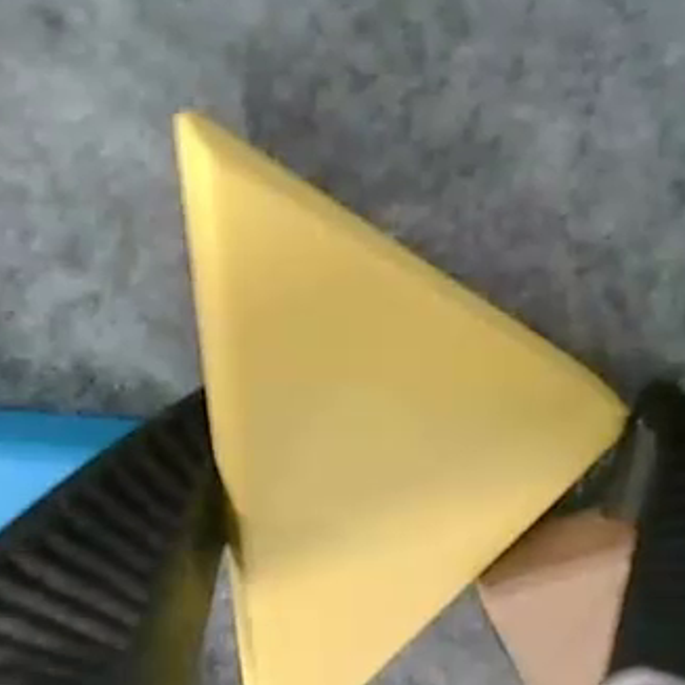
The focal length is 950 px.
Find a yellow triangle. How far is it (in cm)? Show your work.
Location: (398, 427)
Edge pixels: (214, 435), (603, 385)
Size in pixels = sqrt((603 - 214)^2 + (435 - 385)^2) = 392 px
True size: about 4.4 cm
Distance from the camera = focal length * true size / size in pixels = 950 * 4.4 / 392 = 10.7 cm
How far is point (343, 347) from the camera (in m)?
0.095
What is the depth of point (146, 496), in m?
0.098
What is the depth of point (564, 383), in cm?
10.5
